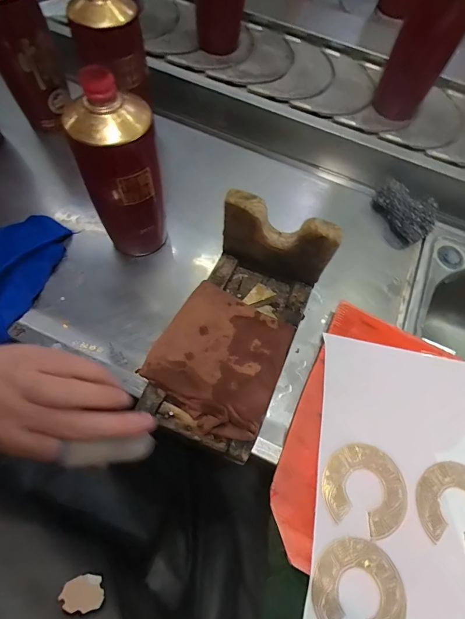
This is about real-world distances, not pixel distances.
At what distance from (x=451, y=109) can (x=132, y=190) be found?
0.58m

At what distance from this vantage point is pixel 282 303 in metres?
0.41

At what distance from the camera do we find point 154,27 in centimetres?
58.2

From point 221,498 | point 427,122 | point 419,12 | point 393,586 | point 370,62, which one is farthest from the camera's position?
point 370,62

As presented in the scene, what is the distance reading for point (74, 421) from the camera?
22.5 centimetres

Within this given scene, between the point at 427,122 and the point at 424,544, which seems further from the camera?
the point at 427,122

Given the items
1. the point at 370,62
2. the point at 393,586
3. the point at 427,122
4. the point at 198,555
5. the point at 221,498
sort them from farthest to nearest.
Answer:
the point at 370,62
the point at 427,122
the point at 221,498
the point at 198,555
the point at 393,586

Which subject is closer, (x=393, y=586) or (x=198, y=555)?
(x=393, y=586)

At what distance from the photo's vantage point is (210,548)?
14.29 inches

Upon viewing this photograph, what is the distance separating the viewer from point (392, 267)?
47.8cm

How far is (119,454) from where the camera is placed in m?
0.24

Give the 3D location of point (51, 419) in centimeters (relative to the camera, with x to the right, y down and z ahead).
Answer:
(-11.7, 7.1, 22.2)

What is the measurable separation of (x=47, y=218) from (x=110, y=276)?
0.360 ft

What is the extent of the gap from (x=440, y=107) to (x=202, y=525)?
72.5cm

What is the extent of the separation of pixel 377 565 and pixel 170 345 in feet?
0.93

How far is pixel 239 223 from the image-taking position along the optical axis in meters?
0.35

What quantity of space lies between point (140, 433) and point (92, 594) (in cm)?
9.1

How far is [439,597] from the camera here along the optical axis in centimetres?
31.2

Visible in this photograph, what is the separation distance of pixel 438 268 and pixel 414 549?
0.34 meters

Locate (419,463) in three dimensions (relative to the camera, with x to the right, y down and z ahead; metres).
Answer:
(0.195, 0.161, 0.358)

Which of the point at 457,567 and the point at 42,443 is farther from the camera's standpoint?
the point at 457,567

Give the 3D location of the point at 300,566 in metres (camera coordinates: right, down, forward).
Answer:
(0.062, 0.235, 0.314)

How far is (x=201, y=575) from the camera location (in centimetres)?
34.3
